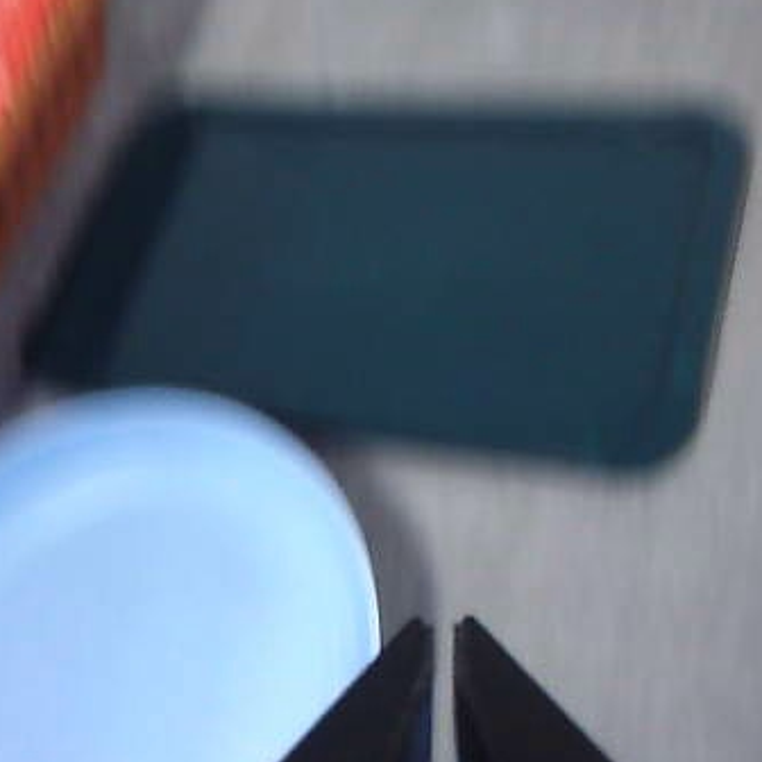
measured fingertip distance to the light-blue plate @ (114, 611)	26.0 centimeters.
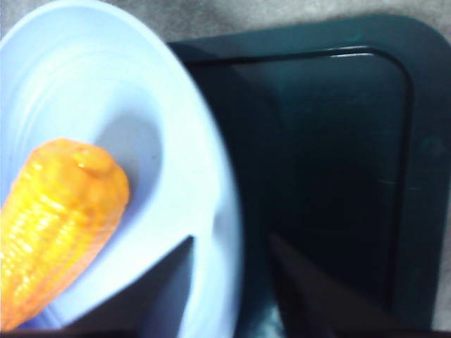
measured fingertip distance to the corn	6.5 centimeters.
